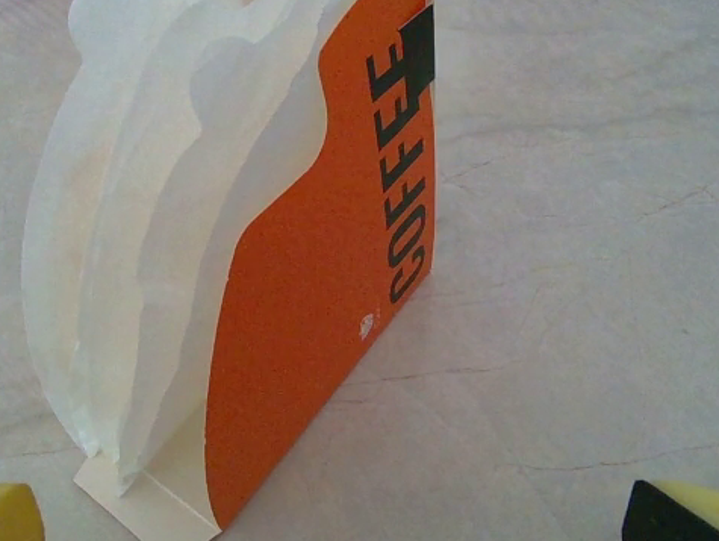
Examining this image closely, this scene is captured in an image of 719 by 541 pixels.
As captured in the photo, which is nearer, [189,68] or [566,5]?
[189,68]

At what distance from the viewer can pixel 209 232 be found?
0.118m

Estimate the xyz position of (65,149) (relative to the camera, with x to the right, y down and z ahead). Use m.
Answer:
(-0.064, -0.026, 0.127)

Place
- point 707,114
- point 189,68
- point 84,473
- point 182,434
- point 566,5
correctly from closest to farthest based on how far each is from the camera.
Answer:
1. point 189,68
2. point 182,434
3. point 84,473
4. point 707,114
5. point 566,5

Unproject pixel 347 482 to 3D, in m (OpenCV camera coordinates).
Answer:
(-0.004, 0.061, 0.169)

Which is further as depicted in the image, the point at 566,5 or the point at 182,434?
the point at 566,5

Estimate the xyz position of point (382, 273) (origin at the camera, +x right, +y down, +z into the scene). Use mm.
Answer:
(7, 1, 181)

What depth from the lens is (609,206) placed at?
238 mm

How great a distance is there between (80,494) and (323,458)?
0.240 feet

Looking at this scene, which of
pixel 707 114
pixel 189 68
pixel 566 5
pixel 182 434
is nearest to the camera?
pixel 189 68

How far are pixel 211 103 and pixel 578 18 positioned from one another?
0.283 m

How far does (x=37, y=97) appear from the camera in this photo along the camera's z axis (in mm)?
318

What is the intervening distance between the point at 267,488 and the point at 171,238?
0.085 meters

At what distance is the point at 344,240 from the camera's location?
15.4 centimetres

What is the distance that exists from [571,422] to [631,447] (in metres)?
0.017

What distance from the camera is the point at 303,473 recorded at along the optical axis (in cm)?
17.1

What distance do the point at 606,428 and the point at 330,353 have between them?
0.275ft

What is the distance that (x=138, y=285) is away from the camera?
4.99 inches

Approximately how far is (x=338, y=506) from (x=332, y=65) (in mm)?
116

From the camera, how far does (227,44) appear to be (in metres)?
0.118

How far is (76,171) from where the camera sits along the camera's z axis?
12.6 centimetres

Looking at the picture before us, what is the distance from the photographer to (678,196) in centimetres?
24.0

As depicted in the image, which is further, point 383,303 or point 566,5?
point 566,5
